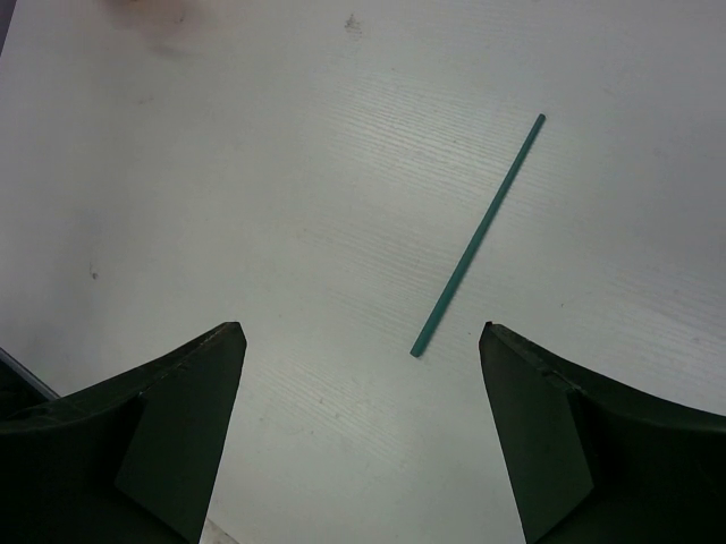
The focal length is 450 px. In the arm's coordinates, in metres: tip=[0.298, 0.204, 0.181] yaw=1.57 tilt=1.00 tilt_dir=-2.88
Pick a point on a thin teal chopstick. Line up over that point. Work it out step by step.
Thin teal chopstick: at (424, 337)
Going straight down, the gripper lands at: (460, 320)
Error right in the image: about -0.025 m
Error up in the image: about -0.012 m
Image right, in the arm's axes = (cos(yaw), sin(yaw)) = (cos(1.57), sin(1.57)) = (0.001, 1.000)
Image up, in the arm's axes = (-sin(yaw), cos(yaw)) = (-1.000, 0.001)
Move = error right * image right + error up * image up = -0.025 * (0.001, 1.000) + (-0.012) * (-1.000, 0.001) = (0.012, -0.025) m
Goal = tip + move = (0.298, 0.204) + (0.012, -0.025) = (0.310, 0.179) m
Length of the move = sqrt(0.012^2 + (-0.025)^2) = 0.028 m
Lined up already (within 0.02 m)? 0.028 >= 0.02, so no
